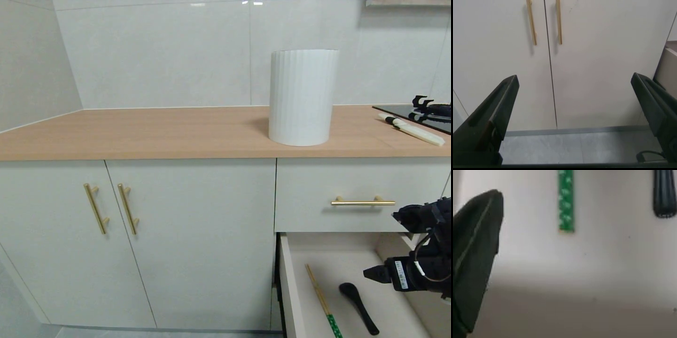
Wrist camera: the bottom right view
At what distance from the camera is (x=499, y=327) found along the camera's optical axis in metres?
0.371

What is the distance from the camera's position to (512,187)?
0.354 m

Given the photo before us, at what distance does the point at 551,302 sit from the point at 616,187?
0.407 ft

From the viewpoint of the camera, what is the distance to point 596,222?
34.1 centimetres

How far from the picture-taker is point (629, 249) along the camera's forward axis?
336 mm

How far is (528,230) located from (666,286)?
0.138m

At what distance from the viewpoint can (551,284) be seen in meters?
0.355

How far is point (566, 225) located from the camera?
345mm

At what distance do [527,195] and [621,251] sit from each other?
103 mm

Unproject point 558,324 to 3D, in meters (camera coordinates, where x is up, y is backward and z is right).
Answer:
(-0.065, -0.358, -0.004)

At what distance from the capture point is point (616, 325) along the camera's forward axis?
346 mm

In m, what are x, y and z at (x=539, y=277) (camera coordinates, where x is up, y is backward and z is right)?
(-0.021, -0.357, -0.022)

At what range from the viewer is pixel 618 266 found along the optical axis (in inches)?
13.38

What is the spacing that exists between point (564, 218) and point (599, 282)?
0.222 feet

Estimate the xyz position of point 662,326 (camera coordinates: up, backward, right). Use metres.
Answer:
(-0.066, -0.336, 0.090)

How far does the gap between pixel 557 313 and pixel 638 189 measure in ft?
0.454

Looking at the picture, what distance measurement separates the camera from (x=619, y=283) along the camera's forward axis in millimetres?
341

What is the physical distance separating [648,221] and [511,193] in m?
0.132
